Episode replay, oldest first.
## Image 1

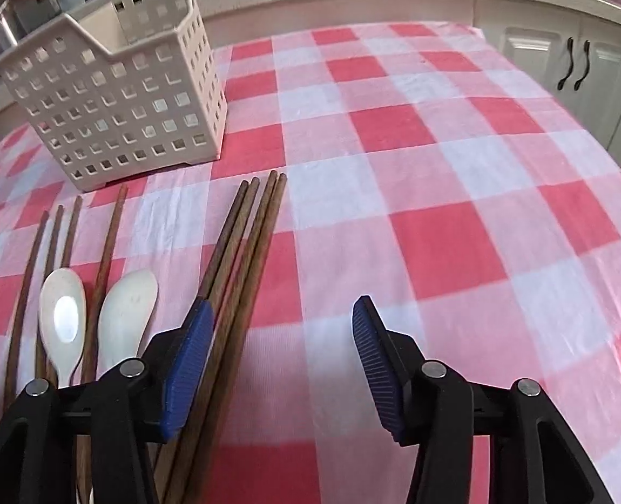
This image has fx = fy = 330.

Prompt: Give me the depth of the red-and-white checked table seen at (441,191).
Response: approximately 19.8 centimeters

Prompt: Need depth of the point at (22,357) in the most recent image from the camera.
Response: approximately 15.6 centimeters

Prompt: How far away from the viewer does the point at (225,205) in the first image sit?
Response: approximately 21.2 centimeters

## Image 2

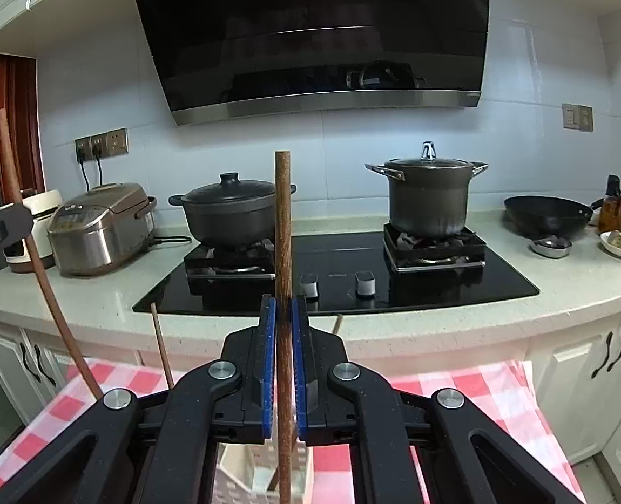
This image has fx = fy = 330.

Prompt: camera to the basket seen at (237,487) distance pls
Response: approximately 23.6 centimeters

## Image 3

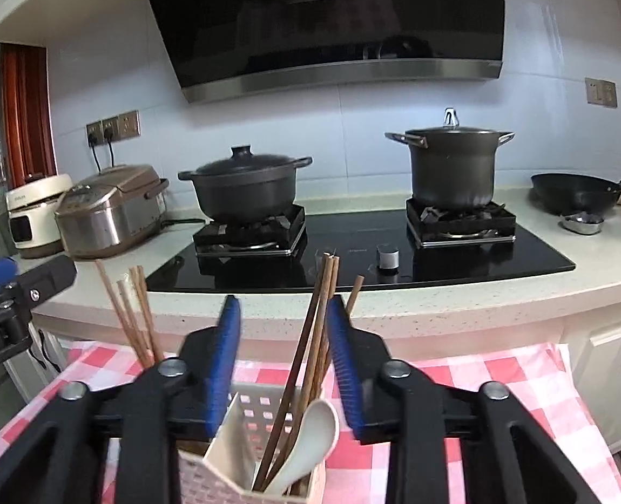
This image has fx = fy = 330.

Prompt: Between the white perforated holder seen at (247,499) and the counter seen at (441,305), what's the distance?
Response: approximately 34.5 centimeters

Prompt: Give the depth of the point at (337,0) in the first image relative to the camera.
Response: approximately 36.4 centimeters

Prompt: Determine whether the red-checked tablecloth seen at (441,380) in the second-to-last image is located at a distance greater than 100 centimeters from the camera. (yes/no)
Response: no

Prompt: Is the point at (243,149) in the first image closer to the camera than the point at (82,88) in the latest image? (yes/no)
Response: yes

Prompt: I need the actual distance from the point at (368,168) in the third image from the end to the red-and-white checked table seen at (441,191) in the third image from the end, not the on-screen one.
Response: approximately 5.1 centimeters

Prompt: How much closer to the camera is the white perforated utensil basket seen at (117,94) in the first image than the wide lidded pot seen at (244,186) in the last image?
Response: 45.4 centimeters

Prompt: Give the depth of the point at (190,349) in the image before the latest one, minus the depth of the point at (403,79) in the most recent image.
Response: -26.1 centimeters

